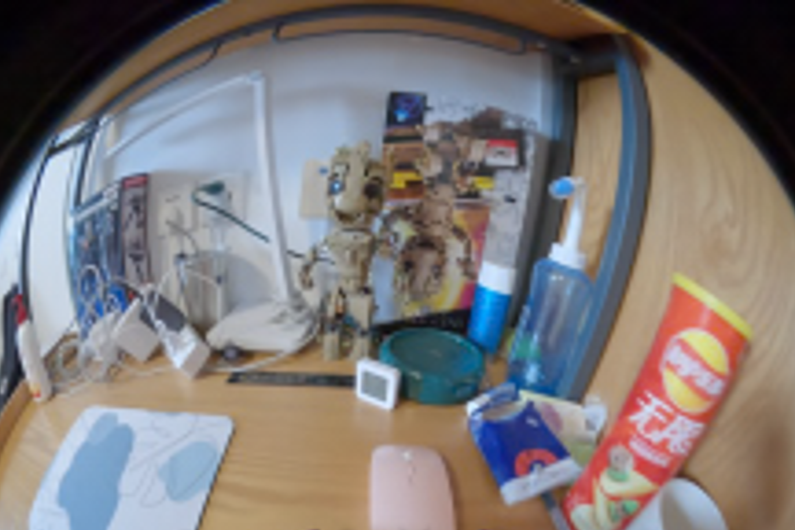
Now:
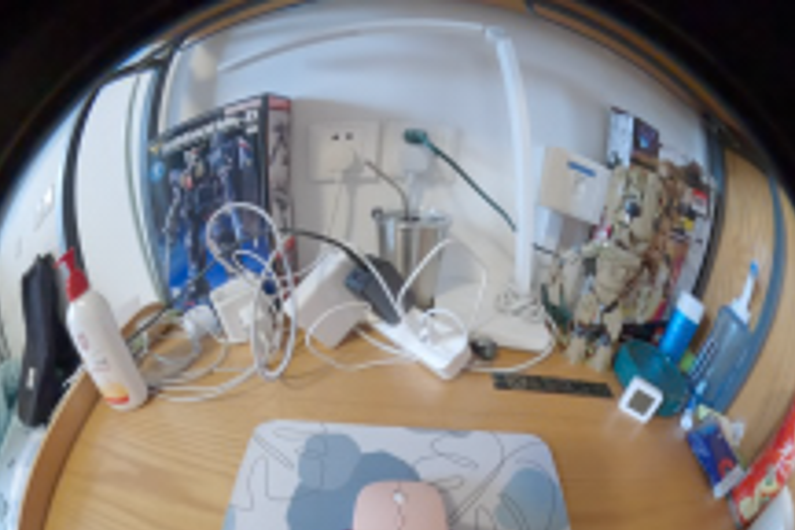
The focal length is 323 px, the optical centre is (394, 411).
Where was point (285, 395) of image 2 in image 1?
[104, 392]
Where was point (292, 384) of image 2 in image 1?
[111, 385]
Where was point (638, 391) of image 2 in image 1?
[366, 373]
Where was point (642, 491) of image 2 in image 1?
[330, 477]
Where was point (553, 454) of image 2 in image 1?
[233, 432]
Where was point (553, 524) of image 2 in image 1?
[196, 485]
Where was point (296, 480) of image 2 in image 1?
[84, 438]
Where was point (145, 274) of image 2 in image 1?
[73, 310]
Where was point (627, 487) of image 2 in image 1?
[306, 470]
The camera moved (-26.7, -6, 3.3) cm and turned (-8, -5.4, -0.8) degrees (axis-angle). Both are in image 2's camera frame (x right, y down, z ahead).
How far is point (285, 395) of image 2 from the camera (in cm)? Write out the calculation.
In image 1: (104, 392)
Lens distortion: too large to triangulate
Depth: about 29.9 cm
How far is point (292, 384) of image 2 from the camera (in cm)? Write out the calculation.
In image 1: (111, 385)
Lens distortion: too large to triangulate
Depth: about 31.1 cm
